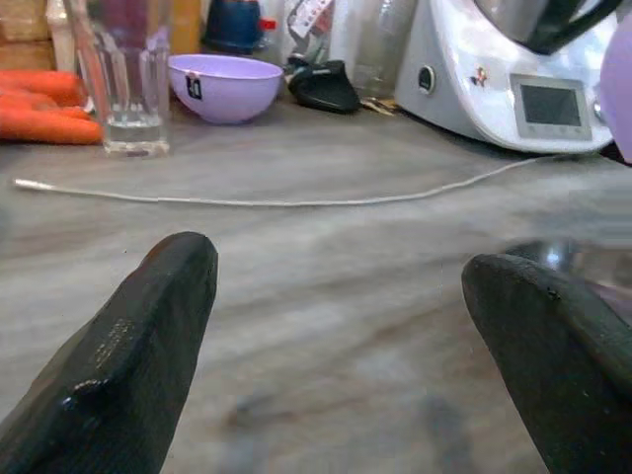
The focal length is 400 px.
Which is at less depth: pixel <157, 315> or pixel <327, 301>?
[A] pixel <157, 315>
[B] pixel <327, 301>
[A] pixel <157, 315>
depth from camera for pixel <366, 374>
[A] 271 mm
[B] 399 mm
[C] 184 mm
[C] 184 mm
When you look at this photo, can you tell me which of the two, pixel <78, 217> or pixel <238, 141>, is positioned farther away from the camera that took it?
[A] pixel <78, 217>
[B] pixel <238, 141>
[B] pixel <238, 141>
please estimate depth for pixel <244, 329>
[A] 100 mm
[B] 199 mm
[B] 199 mm
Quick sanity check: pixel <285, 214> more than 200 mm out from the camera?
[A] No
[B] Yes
[B] Yes
